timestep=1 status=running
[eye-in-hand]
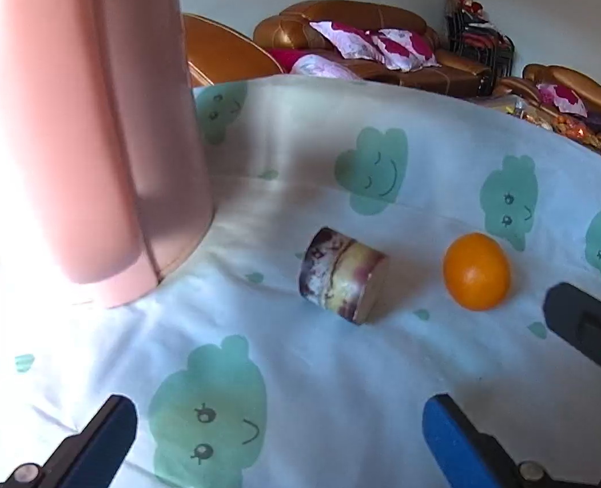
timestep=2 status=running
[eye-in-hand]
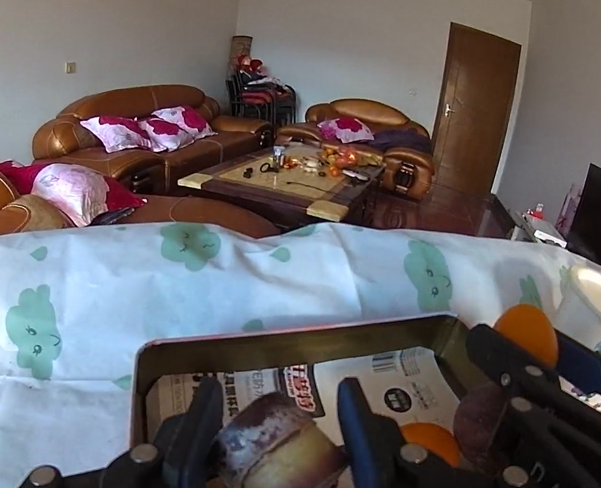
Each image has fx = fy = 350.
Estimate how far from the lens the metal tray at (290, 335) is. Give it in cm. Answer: Somewhere near 18.0cm.
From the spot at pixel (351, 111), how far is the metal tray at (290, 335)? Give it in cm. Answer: Around 383.6cm, point to point.
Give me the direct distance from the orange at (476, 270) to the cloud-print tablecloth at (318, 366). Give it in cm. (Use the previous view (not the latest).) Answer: 8.3cm
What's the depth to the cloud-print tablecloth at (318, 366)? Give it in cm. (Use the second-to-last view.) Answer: The camera is 12.9cm from the cloud-print tablecloth at (318, 366).
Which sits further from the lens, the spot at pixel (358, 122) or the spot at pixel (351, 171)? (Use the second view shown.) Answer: The farther one is the spot at pixel (358, 122).
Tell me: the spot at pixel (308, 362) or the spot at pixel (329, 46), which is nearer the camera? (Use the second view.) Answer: The spot at pixel (308, 362) is closest.
